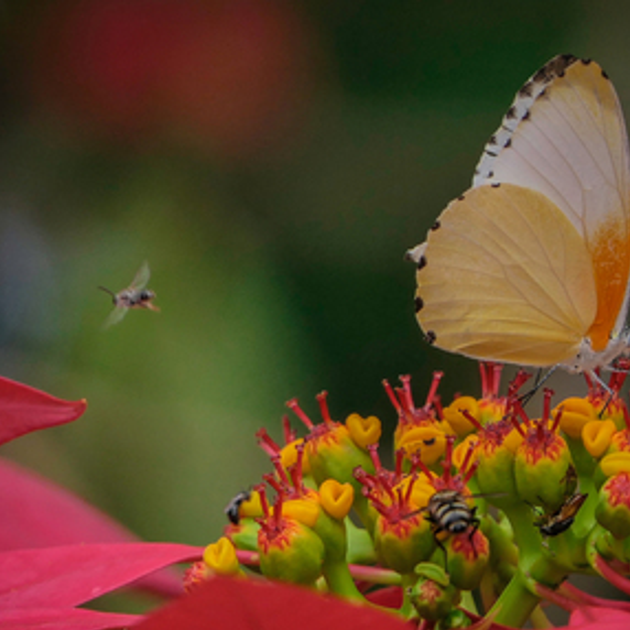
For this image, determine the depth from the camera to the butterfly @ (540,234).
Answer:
11.7 cm
